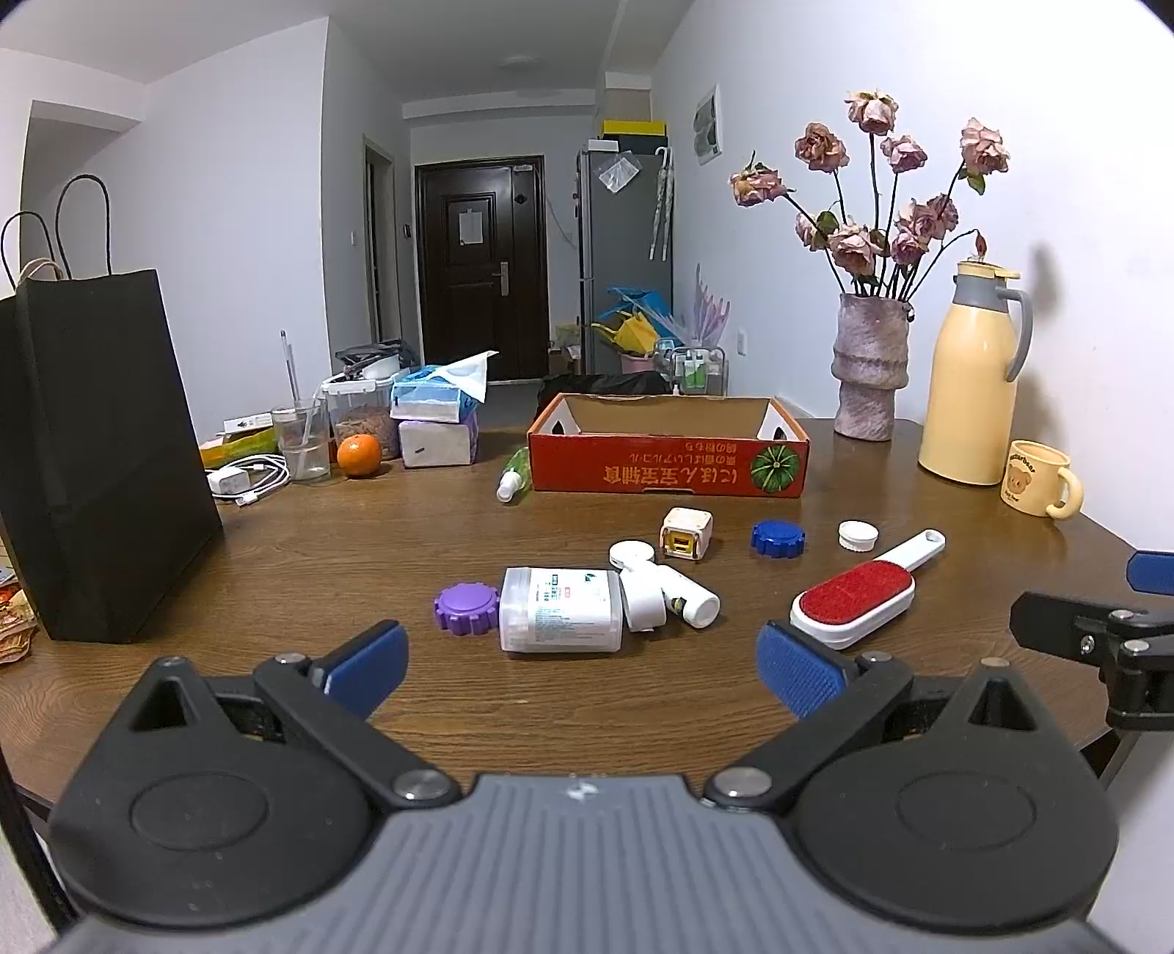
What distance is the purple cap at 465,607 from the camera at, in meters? That's 0.403 meters.
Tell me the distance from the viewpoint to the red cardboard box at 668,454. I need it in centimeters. It's roughly 61.8 centimeters from the lens.
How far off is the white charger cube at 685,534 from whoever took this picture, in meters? It's roughly 0.492 meters from the lens.
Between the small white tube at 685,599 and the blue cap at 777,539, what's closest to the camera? The small white tube is closer to the camera.
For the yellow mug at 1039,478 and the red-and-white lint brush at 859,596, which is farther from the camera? My answer is the yellow mug.
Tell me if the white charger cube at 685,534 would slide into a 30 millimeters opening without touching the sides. no
